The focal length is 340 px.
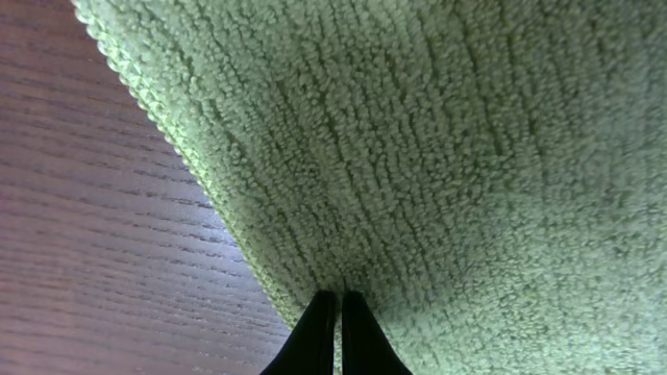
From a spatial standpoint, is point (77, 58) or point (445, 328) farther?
point (445, 328)

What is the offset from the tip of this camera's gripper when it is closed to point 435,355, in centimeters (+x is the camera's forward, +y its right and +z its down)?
(0.5, 3.1, 1.6)

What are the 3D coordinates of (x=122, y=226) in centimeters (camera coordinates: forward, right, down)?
(9.0, -5.7, 1.0)

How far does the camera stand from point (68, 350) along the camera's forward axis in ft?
0.36

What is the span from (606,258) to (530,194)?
2.9 centimetres

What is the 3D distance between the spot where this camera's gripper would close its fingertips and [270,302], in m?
0.02

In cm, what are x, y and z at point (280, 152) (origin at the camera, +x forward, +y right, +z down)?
(7.4, -1.2, -0.8)

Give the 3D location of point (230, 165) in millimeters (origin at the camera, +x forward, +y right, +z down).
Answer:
(76, -23, -5)

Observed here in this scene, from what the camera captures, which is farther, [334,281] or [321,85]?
[334,281]

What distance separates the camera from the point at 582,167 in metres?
0.07

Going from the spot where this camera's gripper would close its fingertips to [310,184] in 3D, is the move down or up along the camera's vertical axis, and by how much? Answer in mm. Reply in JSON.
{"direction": "up", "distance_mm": 35}

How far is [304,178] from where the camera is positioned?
3.00 inches

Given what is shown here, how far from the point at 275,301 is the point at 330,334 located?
2.4 centimetres

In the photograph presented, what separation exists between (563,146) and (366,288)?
5.7cm

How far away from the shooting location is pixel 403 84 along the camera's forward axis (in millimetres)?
67

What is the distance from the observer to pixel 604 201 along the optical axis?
77mm

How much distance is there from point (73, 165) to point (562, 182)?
117 mm

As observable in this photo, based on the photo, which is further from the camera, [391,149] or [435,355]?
[435,355]

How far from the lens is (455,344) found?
0.320 ft

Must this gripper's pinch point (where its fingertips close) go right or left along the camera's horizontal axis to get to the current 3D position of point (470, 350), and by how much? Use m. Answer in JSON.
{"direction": "right", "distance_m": 0.041}

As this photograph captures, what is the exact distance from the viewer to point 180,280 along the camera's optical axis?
97 mm

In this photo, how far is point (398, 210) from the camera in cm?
8.0

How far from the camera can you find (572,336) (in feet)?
0.31

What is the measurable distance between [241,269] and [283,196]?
0.03 m

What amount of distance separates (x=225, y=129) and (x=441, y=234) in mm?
56
